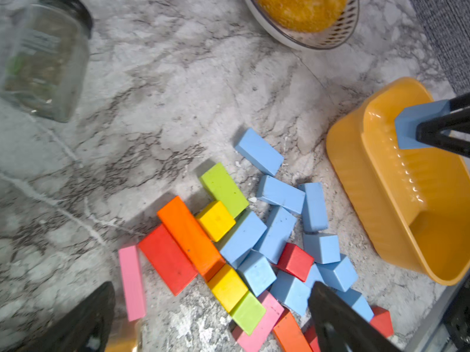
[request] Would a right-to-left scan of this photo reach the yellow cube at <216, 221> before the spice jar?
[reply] yes
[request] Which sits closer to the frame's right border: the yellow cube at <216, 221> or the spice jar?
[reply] the yellow cube
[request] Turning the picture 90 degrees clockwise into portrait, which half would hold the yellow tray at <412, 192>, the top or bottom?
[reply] bottom
